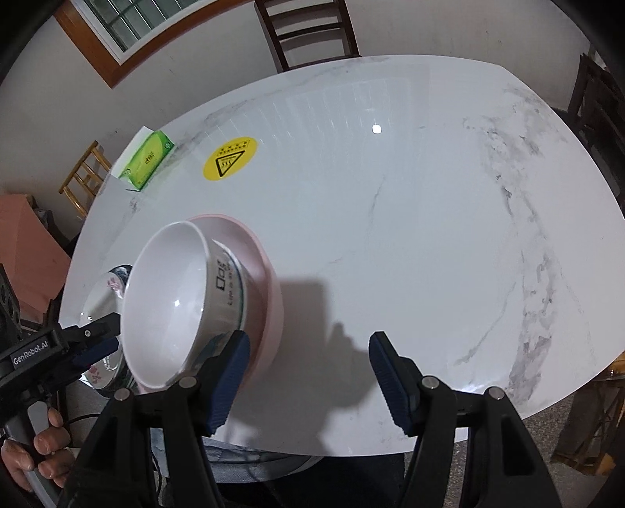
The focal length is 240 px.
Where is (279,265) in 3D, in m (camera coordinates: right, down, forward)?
(-0.029, -0.004, 0.232)

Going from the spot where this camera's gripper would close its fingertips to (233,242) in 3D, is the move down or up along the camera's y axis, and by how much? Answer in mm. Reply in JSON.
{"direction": "up", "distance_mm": 57}

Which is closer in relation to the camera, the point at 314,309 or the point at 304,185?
the point at 314,309

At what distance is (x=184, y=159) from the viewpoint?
1.238 feet

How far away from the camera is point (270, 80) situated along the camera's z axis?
1.410ft

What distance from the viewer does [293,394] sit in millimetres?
183

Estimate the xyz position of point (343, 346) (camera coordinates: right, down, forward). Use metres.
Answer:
(0.027, 0.063, 0.189)

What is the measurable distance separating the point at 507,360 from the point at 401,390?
6.19 inches

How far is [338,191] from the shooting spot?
0.25 meters

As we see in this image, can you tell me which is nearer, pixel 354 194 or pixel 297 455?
pixel 297 455

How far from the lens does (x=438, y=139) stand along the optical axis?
9.53 inches

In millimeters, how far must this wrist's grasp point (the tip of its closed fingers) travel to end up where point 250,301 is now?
43

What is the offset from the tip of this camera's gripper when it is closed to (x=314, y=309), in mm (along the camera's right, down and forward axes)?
(3, -2, 78)

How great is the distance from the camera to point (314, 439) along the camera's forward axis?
0.16m

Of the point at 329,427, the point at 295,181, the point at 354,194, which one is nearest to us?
the point at 329,427

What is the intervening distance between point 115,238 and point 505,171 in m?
0.64

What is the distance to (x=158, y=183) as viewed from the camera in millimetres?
375

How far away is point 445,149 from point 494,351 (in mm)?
231

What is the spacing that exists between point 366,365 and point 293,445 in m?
0.10

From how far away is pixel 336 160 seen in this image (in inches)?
10.49

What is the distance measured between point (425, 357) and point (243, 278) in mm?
149

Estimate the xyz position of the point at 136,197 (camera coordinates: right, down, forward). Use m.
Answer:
(-0.362, -0.152, 0.391)

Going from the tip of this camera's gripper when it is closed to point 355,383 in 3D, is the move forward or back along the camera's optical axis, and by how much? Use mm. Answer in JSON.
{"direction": "forward", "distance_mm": 46}

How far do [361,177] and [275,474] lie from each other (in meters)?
0.33

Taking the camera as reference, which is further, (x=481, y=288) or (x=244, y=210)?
(x=244, y=210)

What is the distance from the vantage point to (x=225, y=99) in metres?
0.45

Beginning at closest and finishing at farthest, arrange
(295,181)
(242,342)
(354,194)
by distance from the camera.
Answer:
(242,342)
(354,194)
(295,181)
